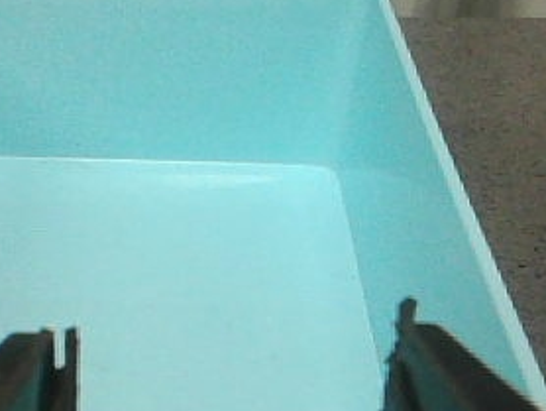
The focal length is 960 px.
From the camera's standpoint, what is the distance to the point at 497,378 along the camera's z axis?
101mm

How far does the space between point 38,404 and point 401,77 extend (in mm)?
277

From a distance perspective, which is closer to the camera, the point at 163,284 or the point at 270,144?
the point at 163,284

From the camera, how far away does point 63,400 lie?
0.115 m

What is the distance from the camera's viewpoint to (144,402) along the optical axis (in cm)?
35.0

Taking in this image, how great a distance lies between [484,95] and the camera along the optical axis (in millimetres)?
565

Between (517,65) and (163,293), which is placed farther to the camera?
(517,65)

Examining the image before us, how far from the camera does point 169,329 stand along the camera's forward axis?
0.381 meters

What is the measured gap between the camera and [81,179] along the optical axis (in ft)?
1.508

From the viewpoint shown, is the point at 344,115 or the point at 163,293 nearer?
the point at 163,293

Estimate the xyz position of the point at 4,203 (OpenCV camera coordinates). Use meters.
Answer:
(-0.124, -0.001, 0.440)

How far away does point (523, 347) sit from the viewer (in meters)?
0.239

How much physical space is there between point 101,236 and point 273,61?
11.4 centimetres

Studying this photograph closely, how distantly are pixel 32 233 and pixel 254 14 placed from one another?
0.140 m

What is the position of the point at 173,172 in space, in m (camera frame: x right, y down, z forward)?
(-0.049, -0.016, 0.469)

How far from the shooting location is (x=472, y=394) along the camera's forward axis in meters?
0.097

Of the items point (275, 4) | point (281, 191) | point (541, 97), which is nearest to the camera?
point (275, 4)

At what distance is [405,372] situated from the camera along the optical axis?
11.4cm

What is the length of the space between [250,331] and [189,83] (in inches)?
5.16

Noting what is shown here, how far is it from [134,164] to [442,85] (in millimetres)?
202

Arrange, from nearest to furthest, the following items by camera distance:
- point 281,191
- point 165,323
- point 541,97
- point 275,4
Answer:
point 165,323
point 275,4
point 281,191
point 541,97

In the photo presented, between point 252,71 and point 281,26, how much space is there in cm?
2.6

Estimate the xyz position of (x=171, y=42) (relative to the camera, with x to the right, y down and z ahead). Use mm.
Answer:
(-47, -75, 439)
